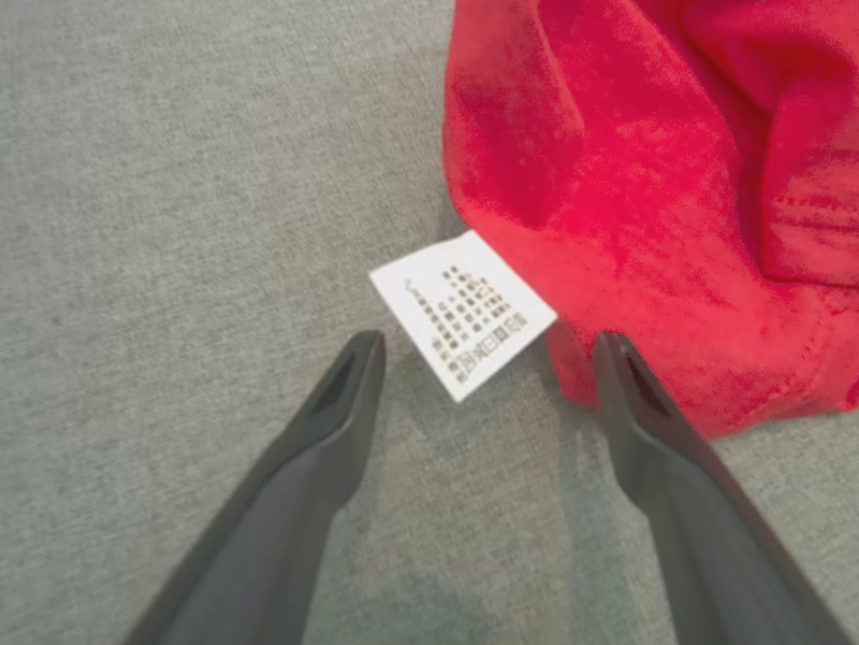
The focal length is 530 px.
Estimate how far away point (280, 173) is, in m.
0.146
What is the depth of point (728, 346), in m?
0.115
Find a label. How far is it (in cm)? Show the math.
Location: (463, 313)
Edge pixels: (417, 250), (509, 362)
Span in the image = √((509 - 417)² + (362 - 250)²) = 145 px
Physical span ≈ 2.8 cm
Depth = focal length × physical span / span in the image = 530 × 2.8 / 145 = 10.2 cm
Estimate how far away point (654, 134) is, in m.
0.125
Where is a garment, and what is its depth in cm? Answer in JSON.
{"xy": [753, 163], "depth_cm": 12.4}
